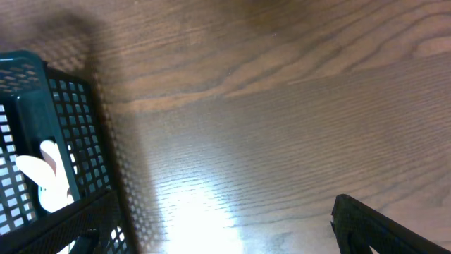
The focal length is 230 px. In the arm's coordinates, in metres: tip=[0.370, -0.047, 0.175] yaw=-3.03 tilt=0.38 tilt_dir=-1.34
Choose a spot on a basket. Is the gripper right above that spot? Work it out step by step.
Basket: at (53, 94)
Going straight down, the gripper lands at: (231, 146)
Offset right in the picture ≈ -0.167 m
Offset up in the picture ≈ 0.057 m
Picture right, in the arm's axes = (cos(yaw), sin(yaw)) = (cos(-3.03), sin(-3.03)) = (-0.994, -0.111)
Picture up, in the arm's axes = (-sin(yaw), cos(yaw)) = (0.111, -0.994)
Move = offset right × picture right + offset up × picture up = -0.167 × (-0.994, -0.111) + 0.057 × (0.111, -0.994) = (0.172, -0.038) m
Goal = tip + move = (0.370, -0.047) + (0.172, -0.038) = (0.542, -0.085) m
Length of the move = √(0.172² + (-0.038)²) = 0.176 m
Lined up (within 0.02 m)? 0.176 ≥ 0.02, so no
